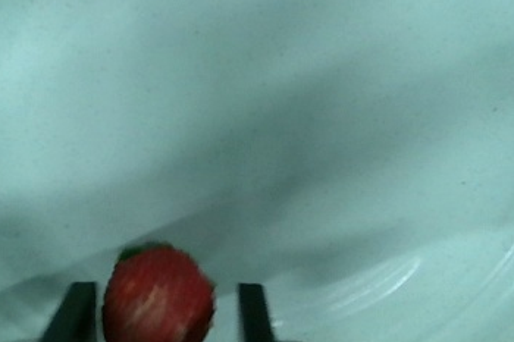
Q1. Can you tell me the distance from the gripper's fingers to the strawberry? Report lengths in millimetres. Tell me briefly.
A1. Right now, the strawberry is 27mm from the gripper tips.

